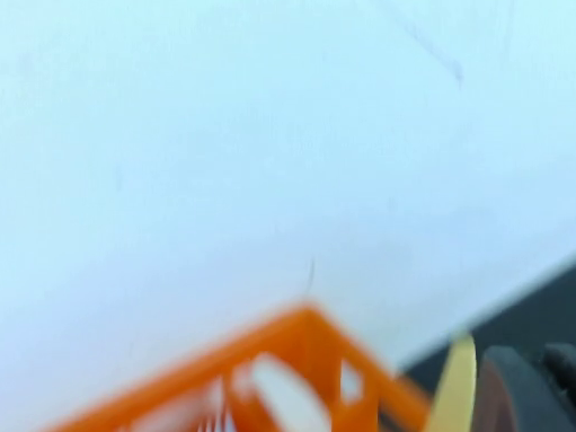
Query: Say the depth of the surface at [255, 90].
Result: Its depth is about 33.5 cm.
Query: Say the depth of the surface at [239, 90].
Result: Its depth is about 32.9 cm.
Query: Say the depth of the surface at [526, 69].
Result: Its depth is about 46.2 cm.
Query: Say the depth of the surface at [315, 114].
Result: Its depth is about 36.6 cm.
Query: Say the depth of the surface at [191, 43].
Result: Its depth is about 30.1 cm.
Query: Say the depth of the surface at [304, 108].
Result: Its depth is about 36.0 cm.
